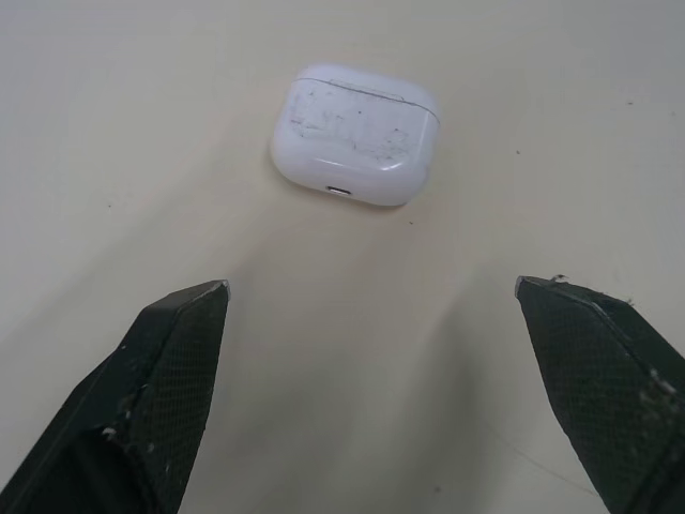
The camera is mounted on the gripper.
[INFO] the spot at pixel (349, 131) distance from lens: 0.13 m
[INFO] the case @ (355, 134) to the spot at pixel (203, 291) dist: 0.07 m
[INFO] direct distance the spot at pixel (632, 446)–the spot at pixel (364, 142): 0.10 m
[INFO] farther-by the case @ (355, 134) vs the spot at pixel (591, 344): 0.06 m
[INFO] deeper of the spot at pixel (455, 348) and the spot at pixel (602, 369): The spot at pixel (455, 348)
